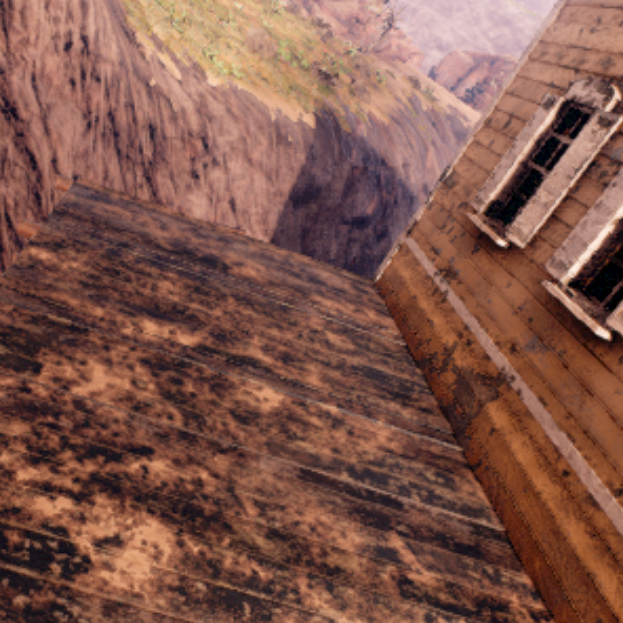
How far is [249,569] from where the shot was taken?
3.89 metres

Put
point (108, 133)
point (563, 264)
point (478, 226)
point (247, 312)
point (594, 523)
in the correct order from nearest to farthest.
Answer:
point (594, 523) < point (563, 264) < point (247, 312) < point (478, 226) < point (108, 133)

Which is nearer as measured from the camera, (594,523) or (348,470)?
(594,523)

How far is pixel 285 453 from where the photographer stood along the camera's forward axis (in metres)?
5.11

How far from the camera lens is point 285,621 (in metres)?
3.67

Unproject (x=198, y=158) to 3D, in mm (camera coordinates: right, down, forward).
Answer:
(-3022, -3972, 17386)

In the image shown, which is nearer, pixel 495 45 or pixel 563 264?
pixel 563 264

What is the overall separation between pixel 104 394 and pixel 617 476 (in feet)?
11.6

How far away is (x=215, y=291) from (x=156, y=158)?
9908mm

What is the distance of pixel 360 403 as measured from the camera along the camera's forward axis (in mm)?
6412

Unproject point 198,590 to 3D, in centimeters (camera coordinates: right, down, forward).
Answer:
(-62, 151, 357)

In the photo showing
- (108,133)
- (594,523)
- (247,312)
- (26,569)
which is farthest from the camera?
(108,133)

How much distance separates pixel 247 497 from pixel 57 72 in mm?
11936

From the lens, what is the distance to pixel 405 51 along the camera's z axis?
5262 cm

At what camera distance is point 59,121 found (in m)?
13.6

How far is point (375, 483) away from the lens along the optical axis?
209 inches

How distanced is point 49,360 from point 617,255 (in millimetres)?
4721

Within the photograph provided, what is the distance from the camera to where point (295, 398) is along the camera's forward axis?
19.6 feet

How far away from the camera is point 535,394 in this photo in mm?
5993

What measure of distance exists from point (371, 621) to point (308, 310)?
4339mm

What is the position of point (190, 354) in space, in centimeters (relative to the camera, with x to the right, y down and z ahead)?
(-109, 38, 583)

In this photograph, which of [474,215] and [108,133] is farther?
[108,133]

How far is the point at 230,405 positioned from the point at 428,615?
2066mm
